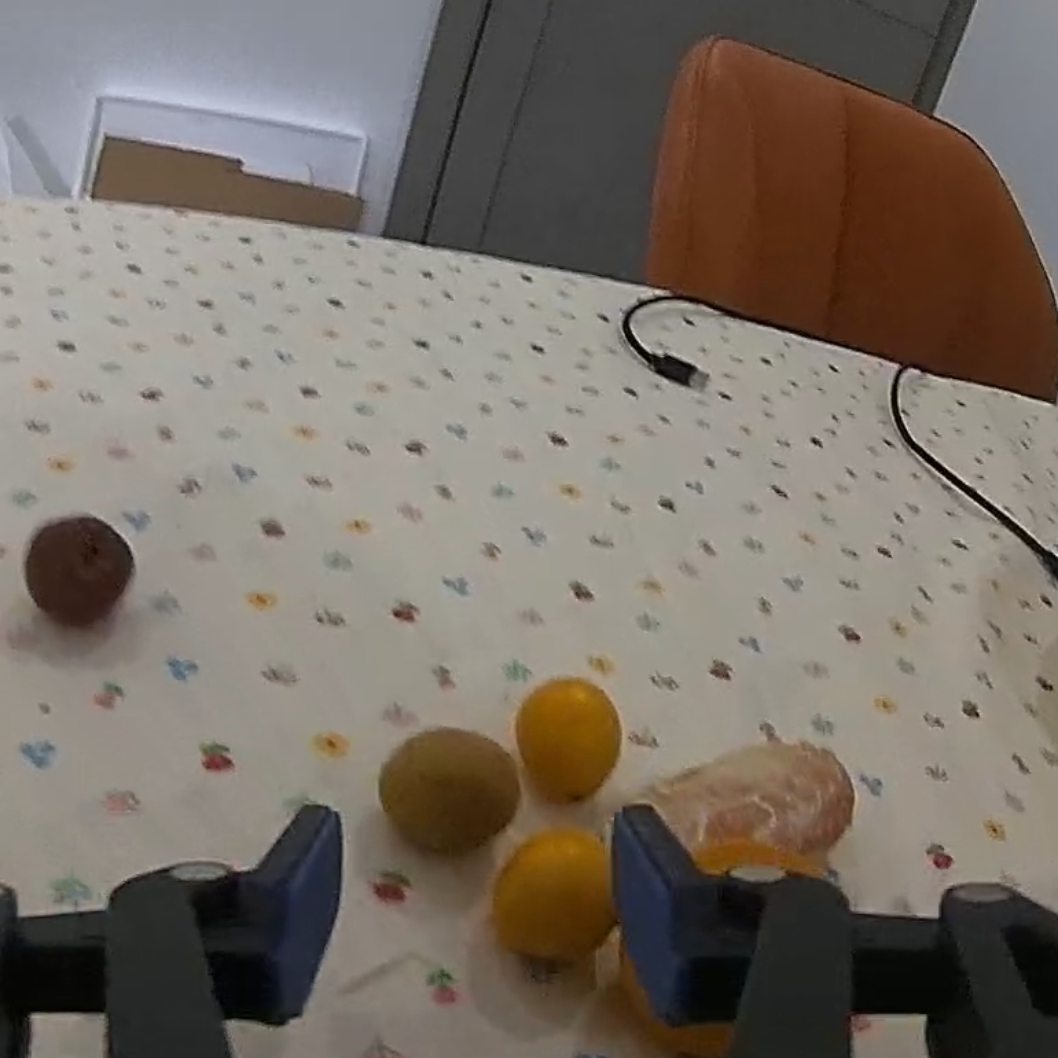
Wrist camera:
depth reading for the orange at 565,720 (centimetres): 22
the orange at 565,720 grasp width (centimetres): 2
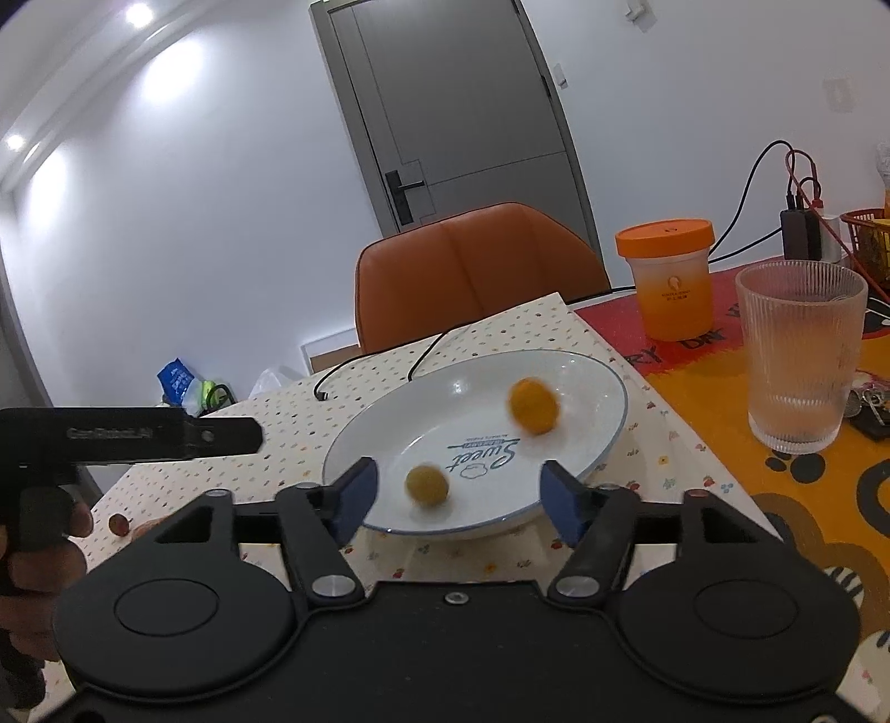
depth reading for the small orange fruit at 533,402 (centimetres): 28
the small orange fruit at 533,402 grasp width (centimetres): 4
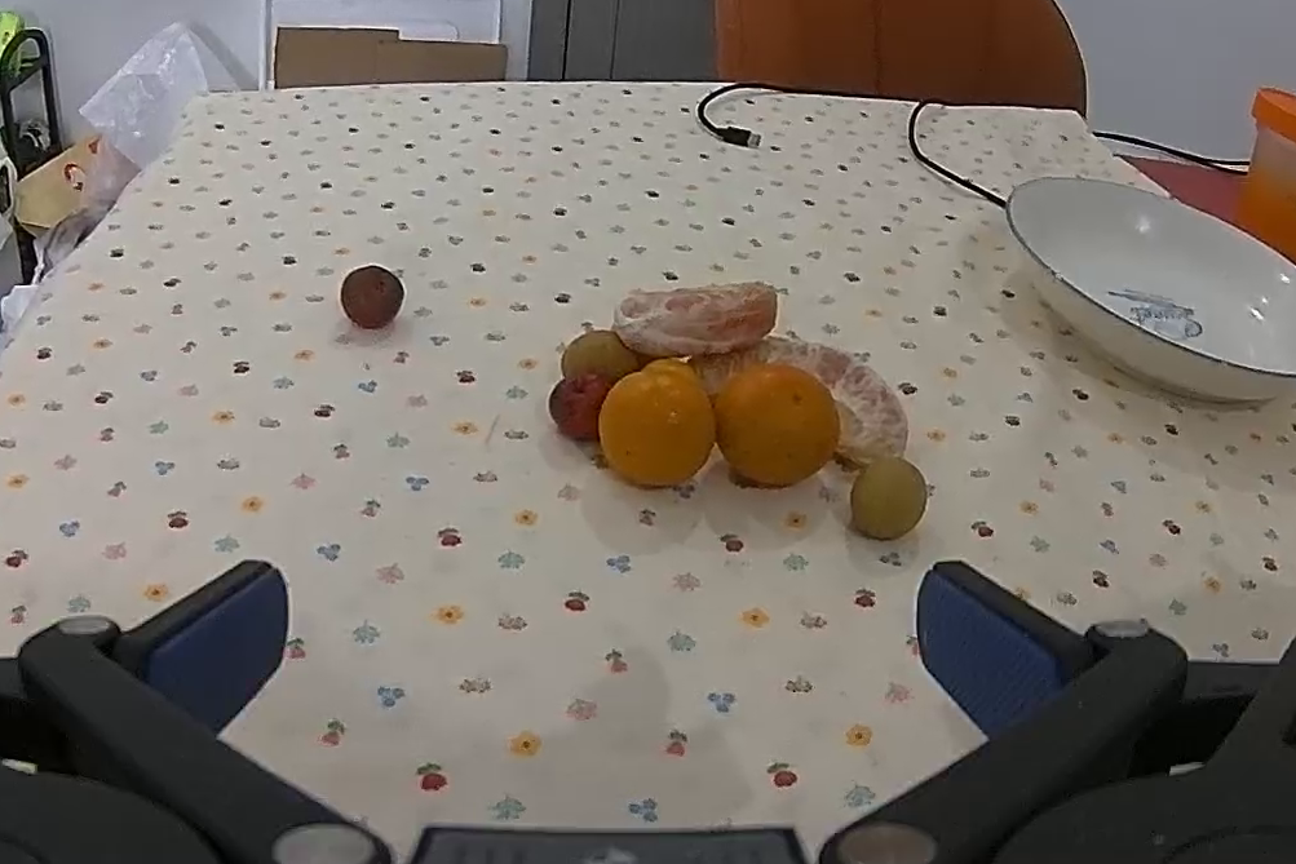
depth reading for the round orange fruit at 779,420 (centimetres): 31
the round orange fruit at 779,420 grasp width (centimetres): 4
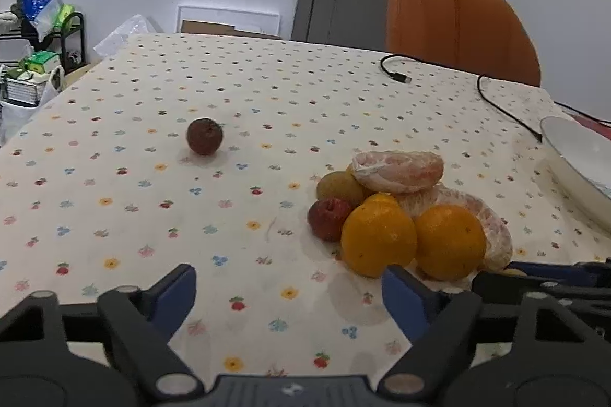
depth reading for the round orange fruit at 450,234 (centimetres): 19
